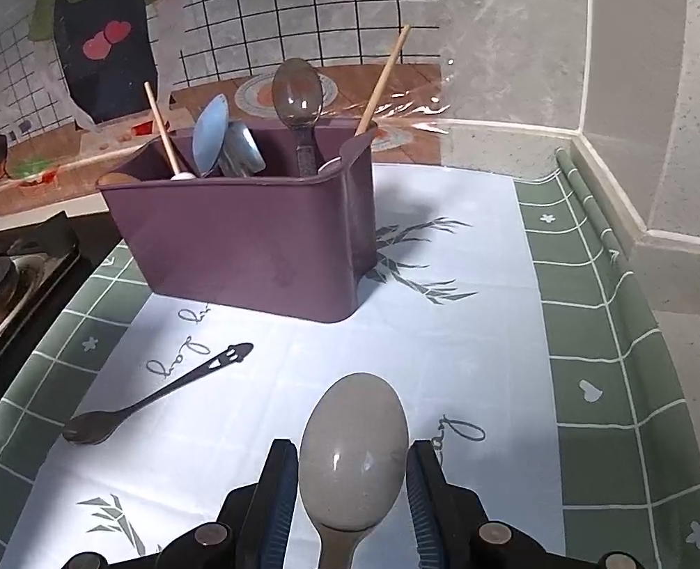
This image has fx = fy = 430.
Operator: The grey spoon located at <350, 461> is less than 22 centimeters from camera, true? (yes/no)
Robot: Yes
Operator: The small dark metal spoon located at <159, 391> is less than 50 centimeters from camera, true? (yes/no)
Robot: Yes
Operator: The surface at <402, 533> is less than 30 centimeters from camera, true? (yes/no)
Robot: Yes
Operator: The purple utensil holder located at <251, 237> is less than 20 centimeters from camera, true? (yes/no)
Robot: No
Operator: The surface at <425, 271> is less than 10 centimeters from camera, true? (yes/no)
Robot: No
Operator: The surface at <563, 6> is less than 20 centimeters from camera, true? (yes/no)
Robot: No
